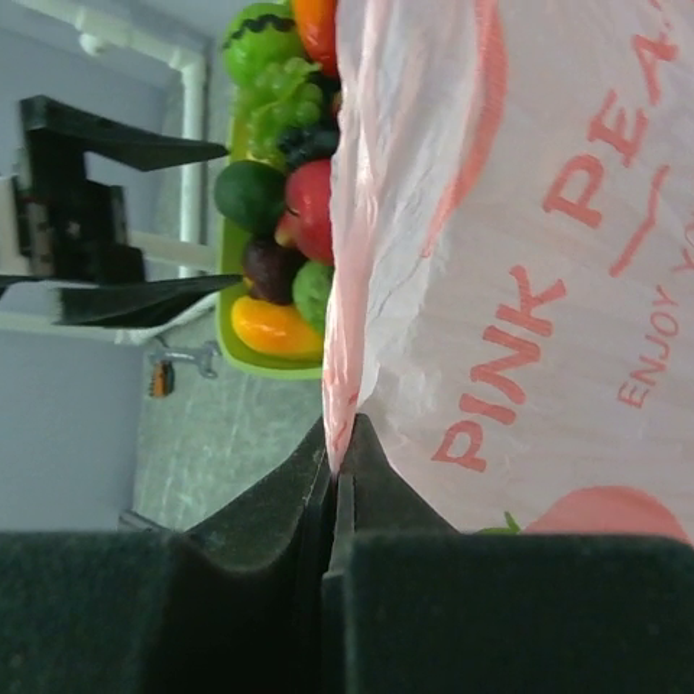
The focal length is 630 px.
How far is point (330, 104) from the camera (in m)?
0.51
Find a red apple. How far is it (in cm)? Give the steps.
Pixel: (310, 187)
Edge pixels: (307, 164), (310, 258)
Size in the image = sqrt((310 - 307)**2 + (258 - 164)**2) = 94 px
Actual size ~ 6.8 cm
Depth = focal length * actual size / size in the image = 630 * 6.8 / 94 = 45.6 cm
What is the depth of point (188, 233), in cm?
84.8
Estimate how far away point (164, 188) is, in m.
1.00
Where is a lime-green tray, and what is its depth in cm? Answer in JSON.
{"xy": [253, 362], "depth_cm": 57.9}
